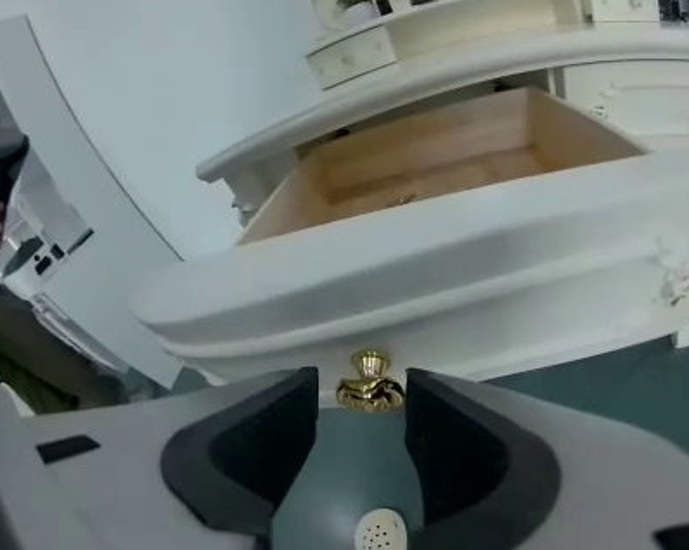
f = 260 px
point <180, 163> distance from viewpoint: 83.7 centimetres
point <302, 6> distance from viewpoint: 42.7 centimetres
point <509, 118> distance from viewpoint: 24.6 centimetres
point <354, 168> distance from viewpoint: 34.7 centimetres
point <251, 196> distance from viewpoint: 37.4 centimetres
point <527, 23> distance from viewpoint: 31.5 centimetres
